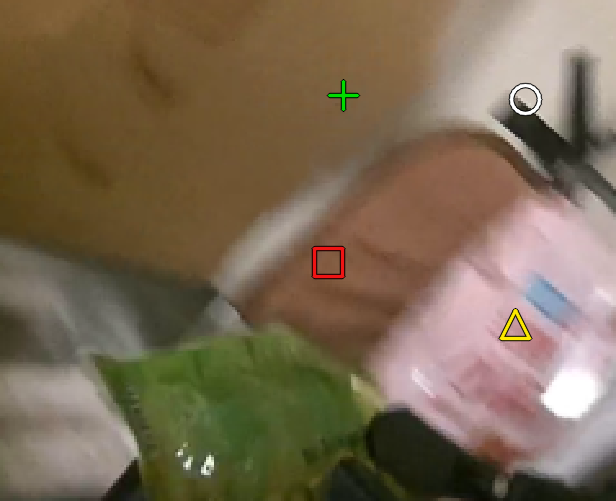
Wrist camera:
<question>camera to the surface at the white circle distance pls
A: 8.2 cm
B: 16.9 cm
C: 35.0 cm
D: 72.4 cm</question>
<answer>C</answer>
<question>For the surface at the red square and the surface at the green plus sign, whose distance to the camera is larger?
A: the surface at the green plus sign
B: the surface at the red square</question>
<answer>B</answer>
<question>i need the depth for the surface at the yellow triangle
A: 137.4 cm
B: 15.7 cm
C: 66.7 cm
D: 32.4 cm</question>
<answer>D</answer>
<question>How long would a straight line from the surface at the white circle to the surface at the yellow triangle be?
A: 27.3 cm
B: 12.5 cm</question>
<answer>B</answer>
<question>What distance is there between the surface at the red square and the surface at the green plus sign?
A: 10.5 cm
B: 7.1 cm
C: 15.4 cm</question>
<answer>A</answer>
